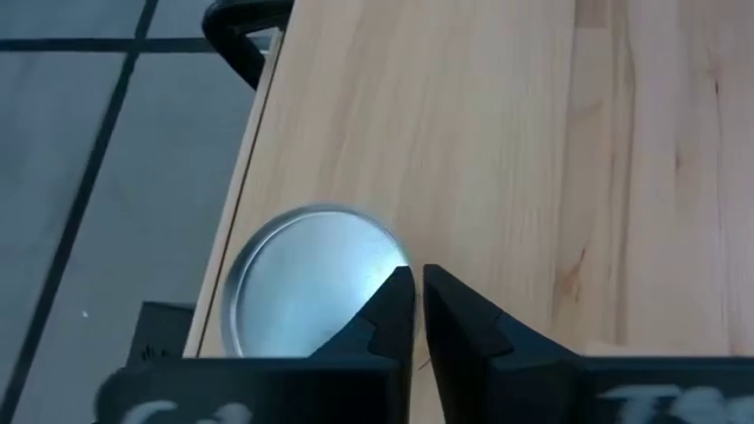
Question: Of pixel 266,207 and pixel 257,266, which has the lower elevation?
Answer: pixel 266,207

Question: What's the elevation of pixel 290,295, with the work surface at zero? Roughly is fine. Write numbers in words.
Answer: nine centimetres

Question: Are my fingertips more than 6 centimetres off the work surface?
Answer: yep

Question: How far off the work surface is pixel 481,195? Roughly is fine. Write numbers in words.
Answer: zero centimetres

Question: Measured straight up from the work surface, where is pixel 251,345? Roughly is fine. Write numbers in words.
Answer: nine centimetres

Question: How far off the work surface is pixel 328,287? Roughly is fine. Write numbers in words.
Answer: nine centimetres

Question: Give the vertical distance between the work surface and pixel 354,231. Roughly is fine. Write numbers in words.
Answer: nine centimetres

